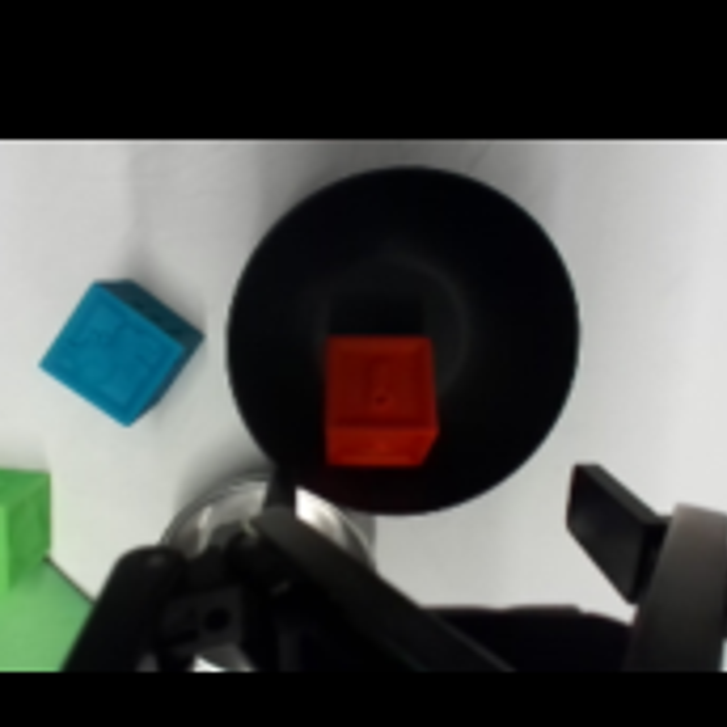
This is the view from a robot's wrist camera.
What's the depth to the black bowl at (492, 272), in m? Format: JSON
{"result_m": 0.293}
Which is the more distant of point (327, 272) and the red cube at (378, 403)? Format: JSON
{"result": "point (327, 272)"}
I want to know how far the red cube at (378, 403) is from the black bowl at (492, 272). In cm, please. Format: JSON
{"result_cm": 10.1}
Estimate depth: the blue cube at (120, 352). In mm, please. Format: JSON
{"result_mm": 258}
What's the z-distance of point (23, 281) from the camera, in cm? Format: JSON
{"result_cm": 29.8}
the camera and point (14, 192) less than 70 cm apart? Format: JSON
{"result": true}
